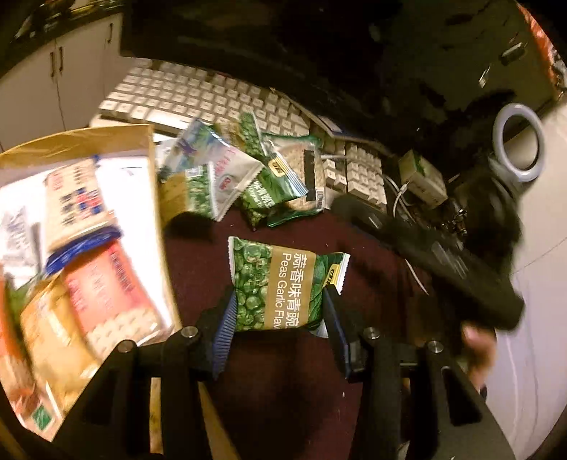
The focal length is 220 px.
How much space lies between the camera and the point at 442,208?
14.04 inches

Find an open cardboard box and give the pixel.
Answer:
(83, 141)

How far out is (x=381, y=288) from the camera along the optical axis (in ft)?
0.826

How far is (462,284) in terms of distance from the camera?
3.36 inches

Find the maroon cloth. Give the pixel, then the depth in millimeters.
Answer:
(282,394), 149 millimeters

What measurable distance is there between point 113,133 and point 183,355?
0.671 ft

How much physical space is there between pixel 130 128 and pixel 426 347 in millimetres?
263

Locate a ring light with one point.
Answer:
[518,141]

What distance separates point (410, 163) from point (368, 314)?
27.9 centimetres

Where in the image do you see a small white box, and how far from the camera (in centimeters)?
(423,177), 32.1 centimeters

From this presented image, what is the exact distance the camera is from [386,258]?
0.281m

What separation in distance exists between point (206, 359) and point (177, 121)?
0.763 ft

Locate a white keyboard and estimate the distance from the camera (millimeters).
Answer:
(210,94), 231 millimeters

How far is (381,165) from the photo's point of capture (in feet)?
1.195

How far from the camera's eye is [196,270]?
17.2cm

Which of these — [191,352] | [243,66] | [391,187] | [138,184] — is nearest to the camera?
[191,352]

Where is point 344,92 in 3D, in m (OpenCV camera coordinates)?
(0.093, -0.209, 0.279)

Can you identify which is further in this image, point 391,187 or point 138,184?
point 391,187

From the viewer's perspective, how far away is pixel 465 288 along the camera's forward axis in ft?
0.277

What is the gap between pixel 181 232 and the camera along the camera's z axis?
0.586 feet

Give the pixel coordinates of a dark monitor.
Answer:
[282,40]

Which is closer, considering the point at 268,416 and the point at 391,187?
the point at 268,416

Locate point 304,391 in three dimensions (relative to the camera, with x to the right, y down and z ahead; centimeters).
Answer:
(1.9, 14.2, 15.7)
